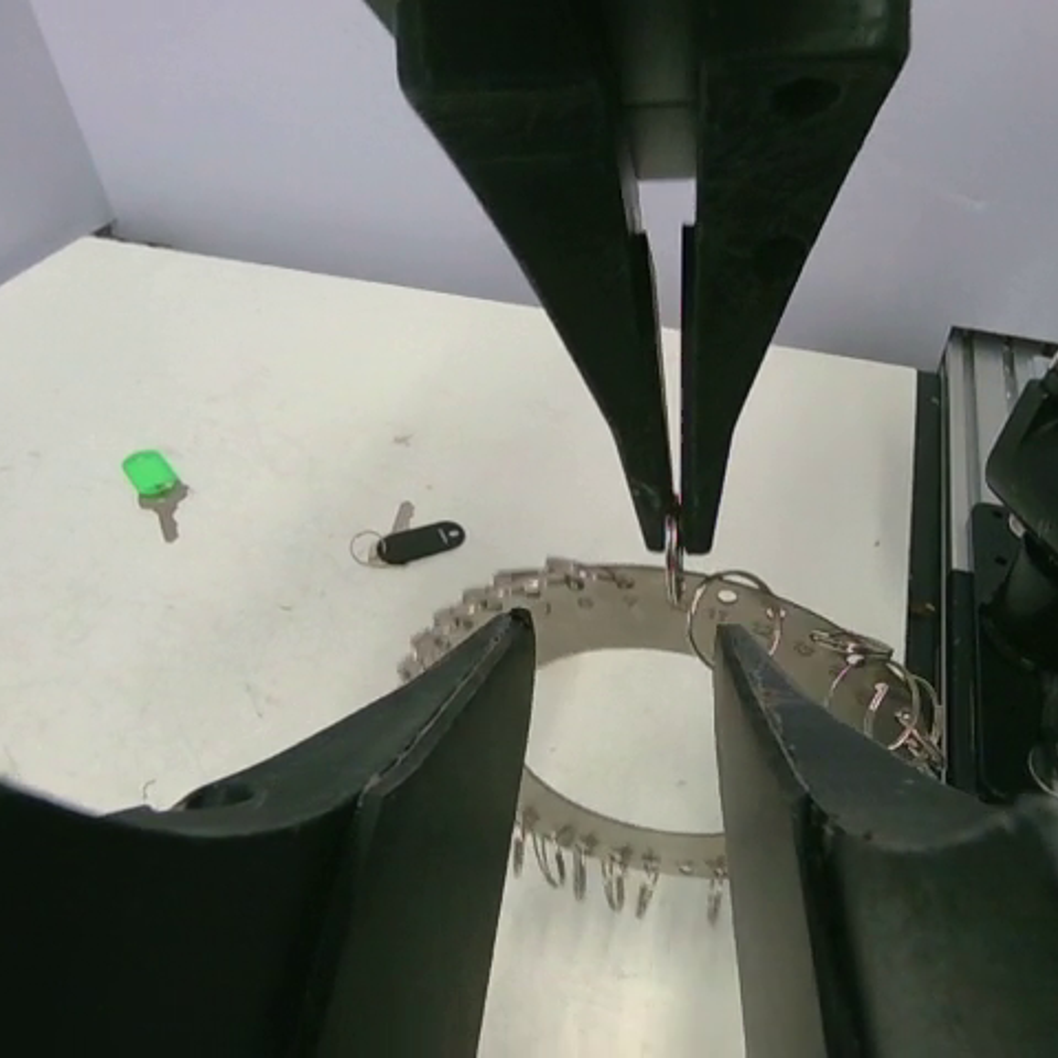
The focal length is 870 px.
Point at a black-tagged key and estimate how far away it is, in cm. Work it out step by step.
Position in the image: (424, 541)
Edges: (375, 554), (462, 532)
Apparent size = √((462 − 375)² + (554 − 532)²) = 90 px
True size ≈ 4.8 cm
Distance = focal length × true size ÷ apparent size = 870 × 4.8 ÷ 90 = 46.4 cm
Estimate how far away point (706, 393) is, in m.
0.149
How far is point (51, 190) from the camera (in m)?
0.703
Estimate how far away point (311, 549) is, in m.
0.475
